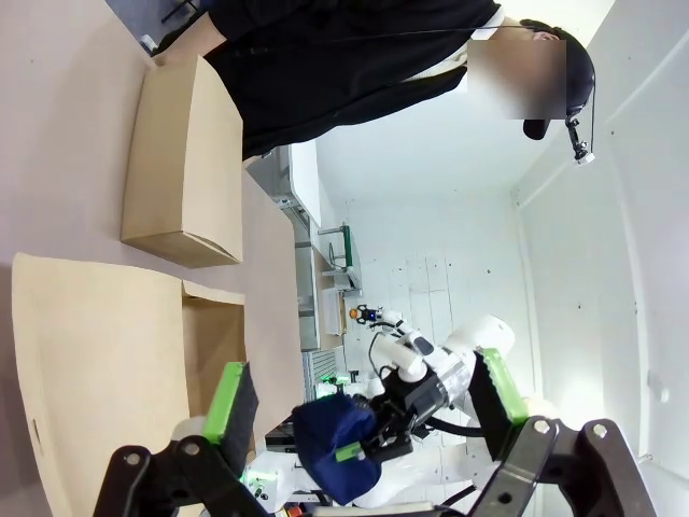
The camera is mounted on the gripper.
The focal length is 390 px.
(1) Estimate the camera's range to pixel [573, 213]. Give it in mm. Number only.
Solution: 2330
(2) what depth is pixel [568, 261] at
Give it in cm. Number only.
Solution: 241
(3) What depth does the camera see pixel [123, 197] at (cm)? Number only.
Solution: 41
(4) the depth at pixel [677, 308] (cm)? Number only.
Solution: 134
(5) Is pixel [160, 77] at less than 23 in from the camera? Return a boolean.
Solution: true
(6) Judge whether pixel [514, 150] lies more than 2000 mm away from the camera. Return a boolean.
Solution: true
